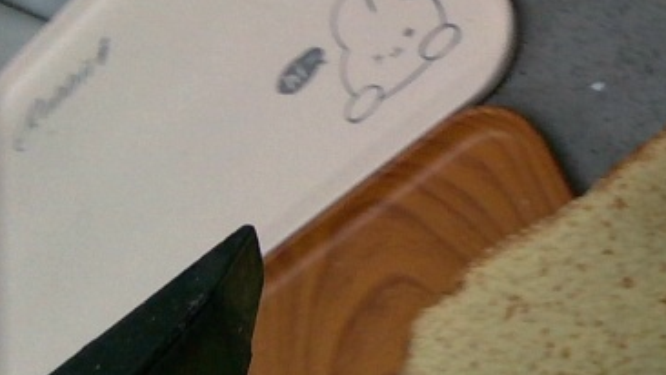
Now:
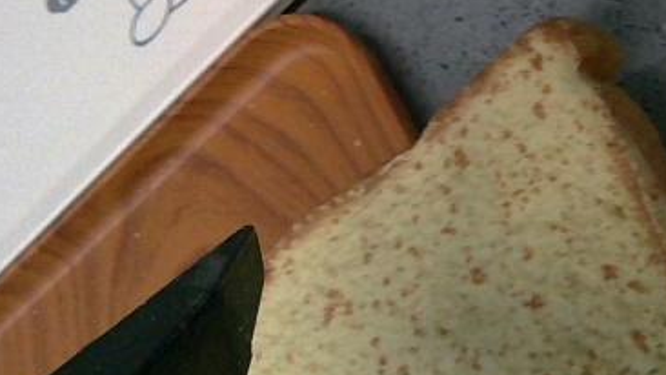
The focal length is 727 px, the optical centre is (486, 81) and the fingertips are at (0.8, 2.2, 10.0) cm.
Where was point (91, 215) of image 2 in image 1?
[304, 246]
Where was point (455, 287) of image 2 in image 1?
[610, 290]
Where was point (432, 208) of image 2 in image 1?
[596, 236]
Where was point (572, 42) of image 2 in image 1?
out of view
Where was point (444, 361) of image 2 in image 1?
[598, 343]
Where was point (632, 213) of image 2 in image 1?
out of view
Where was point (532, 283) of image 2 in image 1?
out of view
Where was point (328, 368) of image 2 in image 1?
[505, 352]
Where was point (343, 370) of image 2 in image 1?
[517, 353]
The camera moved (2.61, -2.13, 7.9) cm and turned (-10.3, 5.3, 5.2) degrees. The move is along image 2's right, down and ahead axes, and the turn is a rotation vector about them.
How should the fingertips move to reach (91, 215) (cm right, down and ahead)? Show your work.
Match in image 1: (304, 246)
Lens distortion: small
Corrected for the turn = (304, 246) rotated by (10.3, -5.3, -5.2) degrees = (246, 134)
Parallax in x = 246 − 91 = 155 px
Pixels from centre = 246 − 486 = -240 px
Depth = (focal length × move right − pixels from centre × move ahead) / parallax = (727 × 2.61 − (-240) × 7.9) / 155 = (1897.47 − (-1896)) / 155 = 3793.47 / 155 = 24.5 cm
Right of the camera = (x − centre x) × depth / focal length = (91 − 486) × 24.5 / 727 = -13.3 cm
Down from the camera = (y − centre y) × depth / focal length = (215 − 81) × 24.5 / 727 = 4.5 cm
Offset = (right, down, depth) − fingertips = (-13.3, 4.5, 24.5) − (0.8, 2.2, 10.0) = (-14.1, 2.3, 14.5) cm
Would the fingertips close on that exact spot? no
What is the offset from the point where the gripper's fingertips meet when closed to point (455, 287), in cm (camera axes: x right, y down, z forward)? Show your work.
Match in image 1: (610, 290)
Lens distortion: small
Corrected for the turn = (610, 290) rotated by (10.3, -5.3, -5.2) degrees = (550, 144)
Parallax in y = 144 − 287 = -143 px
Pixels from centre = 144 − 81 = 63 px
Depth = (focal length × move down − pixels from centre × move ahead) / parallax = (727 × (-2.13) − 63 × 7.9) / (-143) = (-1548.51 − 497.7) / (-143) = -2046.21 / (-143) = 14.3 cm
Right of the camera = (x − centre x) × depth / focal length = (455 − 486) × 14.3 / 727 = -0.6 cm
Down from the camera = (y − centre y) × depth / focal length = (287 − 81) × 14.3 / 727 = 4.1 cm
Offset = (right, down, depth) − fingertips = (-0.6, 4.1, 14.3) − (0.8, 2.2, 10.0) = (-1.4, 1.9, 4.3) cm
Would the fingertips close on that exact spot? no
